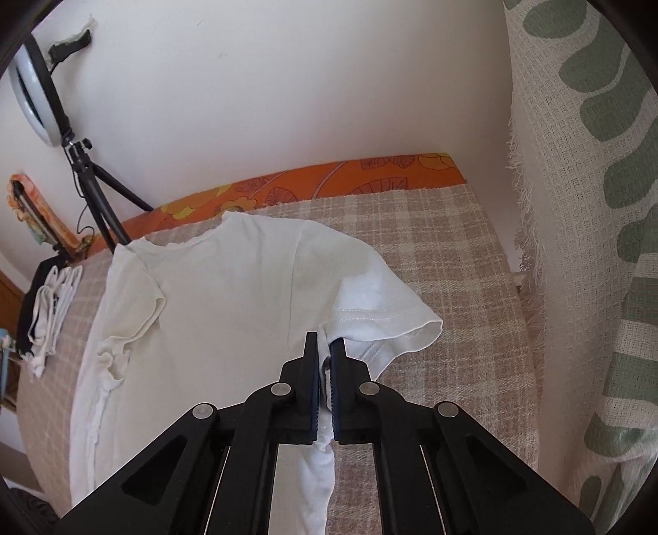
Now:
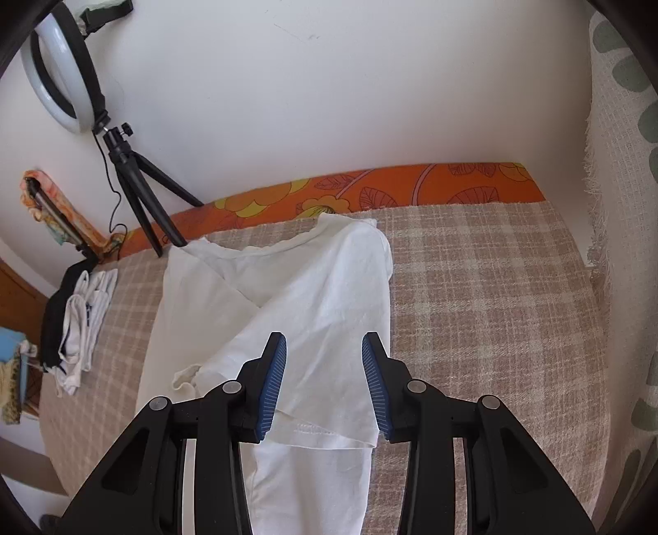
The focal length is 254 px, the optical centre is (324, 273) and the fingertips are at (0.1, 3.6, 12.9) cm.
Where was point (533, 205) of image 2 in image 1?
[443, 190]
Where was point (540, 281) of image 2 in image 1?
[433, 267]
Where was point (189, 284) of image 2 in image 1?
[125, 276]
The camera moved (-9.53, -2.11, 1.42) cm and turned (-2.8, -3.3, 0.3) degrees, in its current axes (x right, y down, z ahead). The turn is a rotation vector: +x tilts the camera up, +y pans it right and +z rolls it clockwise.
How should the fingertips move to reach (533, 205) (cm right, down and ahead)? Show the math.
Match in image 1: (443, 190)
Lens distortion: too large to triangulate
Depth by eye ≈ 19.7 cm
Right of the camera ≈ 22.6 cm
Down from the camera ≈ -7.4 cm
From the fingertips = (right, down, depth) − fingertips = (22.6, -7.4, 19.7) − (0.1, 3.6, 12.9) = (22.5, -11.0, 6.8) cm
Would the fingertips close on that exact spot? no
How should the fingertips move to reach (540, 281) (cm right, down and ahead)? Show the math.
Match in image 1: (433, 267)
Lens distortion: too large to triangulate
Depth by eye ≈ 16.2 cm
Right of the camera ≈ 19.0 cm
Down from the camera ≈ 0.7 cm
From the fingertips = (right, down, depth) − fingertips = (19.0, 0.7, 16.2) − (0.1, 3.6, 12.9) = (18.9, -2.9, 3.3) cm
Would the fingertips close on that exact spot? no
